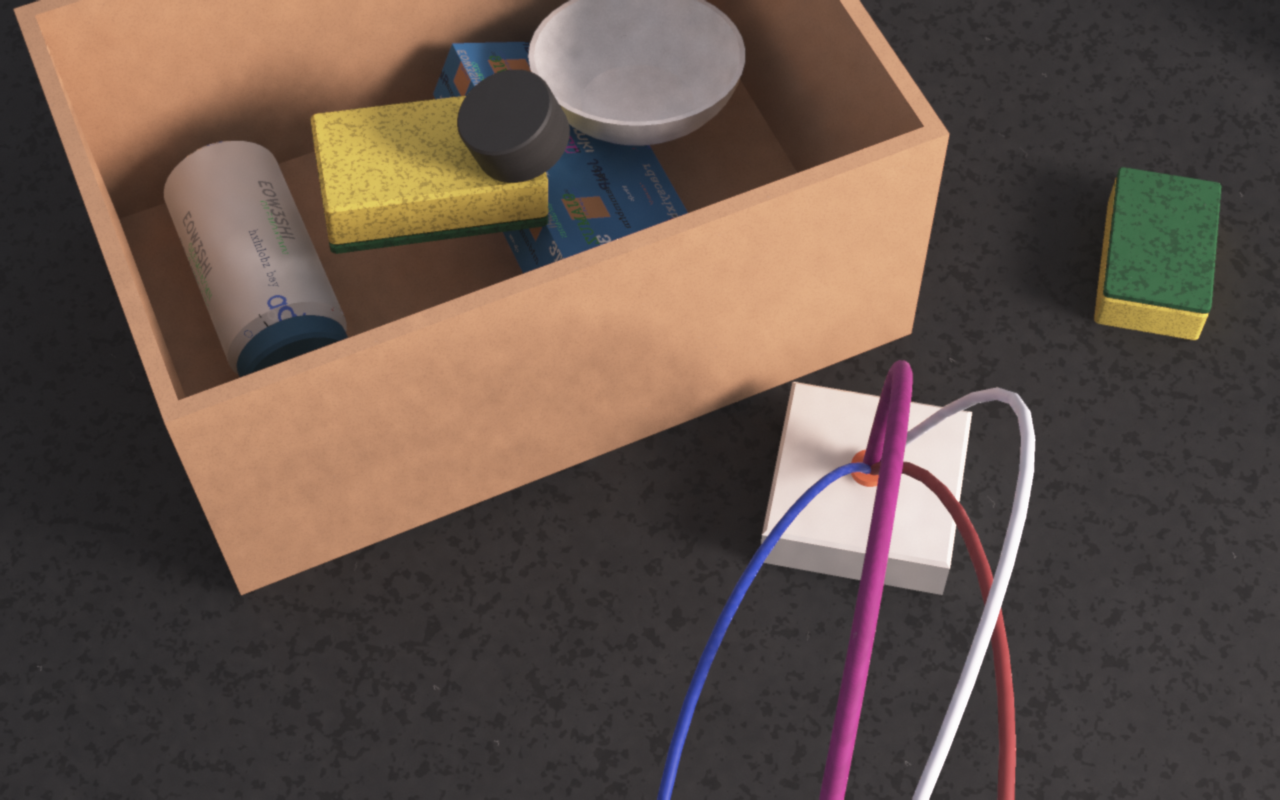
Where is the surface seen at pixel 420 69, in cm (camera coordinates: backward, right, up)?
(-109.3, -12.5, 18.8)

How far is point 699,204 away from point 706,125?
57mm

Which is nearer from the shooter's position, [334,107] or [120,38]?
[120,38]

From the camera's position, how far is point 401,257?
3.517 ft

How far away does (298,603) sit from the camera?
966mm

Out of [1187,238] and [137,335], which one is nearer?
[137,335]

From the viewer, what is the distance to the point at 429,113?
99.3cm

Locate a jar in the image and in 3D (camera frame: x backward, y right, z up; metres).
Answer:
(252, 256), at (-0.995, -0.200, 0.074)

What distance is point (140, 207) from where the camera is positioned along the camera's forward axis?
1089 millimetres

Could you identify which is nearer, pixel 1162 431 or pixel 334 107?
pixel 1162 431

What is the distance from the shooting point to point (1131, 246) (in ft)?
3.389

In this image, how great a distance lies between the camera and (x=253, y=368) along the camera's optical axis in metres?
0.977

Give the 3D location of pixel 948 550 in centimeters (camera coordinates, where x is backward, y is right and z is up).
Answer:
(-93.8, 15.0, -7.3)

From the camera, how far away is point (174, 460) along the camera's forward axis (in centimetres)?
101.0

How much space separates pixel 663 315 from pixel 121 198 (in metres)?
0.345

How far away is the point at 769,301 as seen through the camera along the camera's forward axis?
0.954 metres

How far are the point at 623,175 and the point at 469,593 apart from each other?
243mm

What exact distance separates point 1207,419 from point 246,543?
0.499 meters
